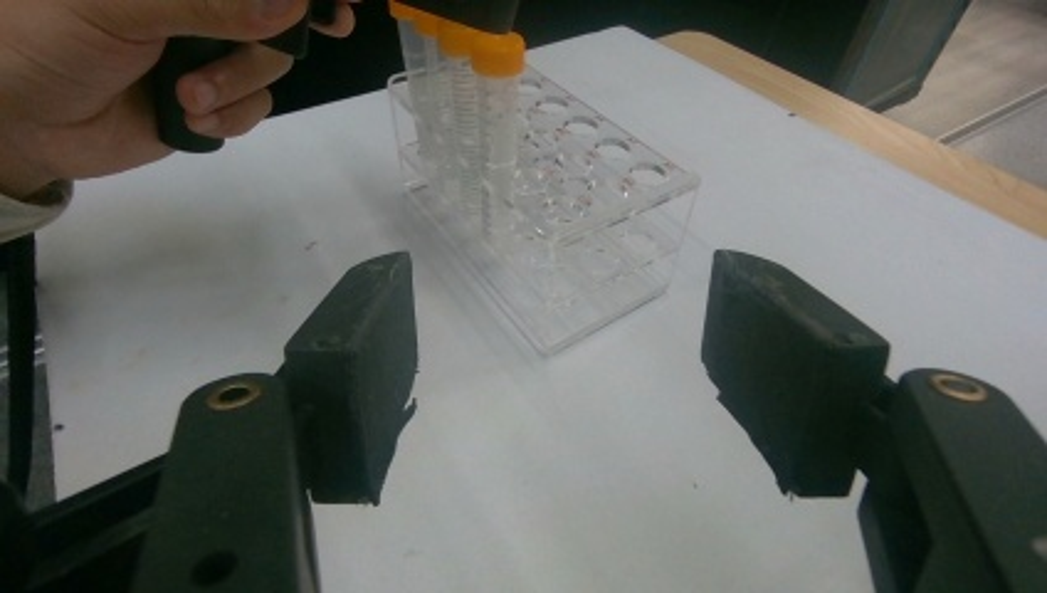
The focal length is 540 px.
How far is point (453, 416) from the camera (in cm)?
23.3
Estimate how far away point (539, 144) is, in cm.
25.3
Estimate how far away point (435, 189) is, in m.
0.308
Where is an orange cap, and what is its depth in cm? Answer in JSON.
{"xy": [495, 48], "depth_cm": 20.2}
